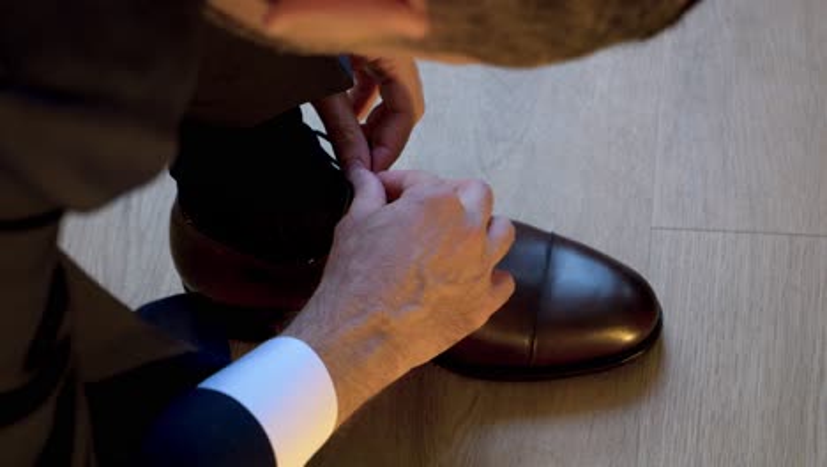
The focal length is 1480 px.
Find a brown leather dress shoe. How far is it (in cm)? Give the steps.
Location: (509, 345)
Edges: (177, 267), (658, 324)
Span in the image = √((658 - 177)² + (324 - 267)²) = 484 px
Actual span ≈ 29.0 cm
Distance = focal length · actual span / span in the image = 1480 · 29.0 / 484 = 88.7 cm
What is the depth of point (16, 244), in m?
0.603
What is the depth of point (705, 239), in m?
0.946
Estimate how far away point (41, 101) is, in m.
0.548
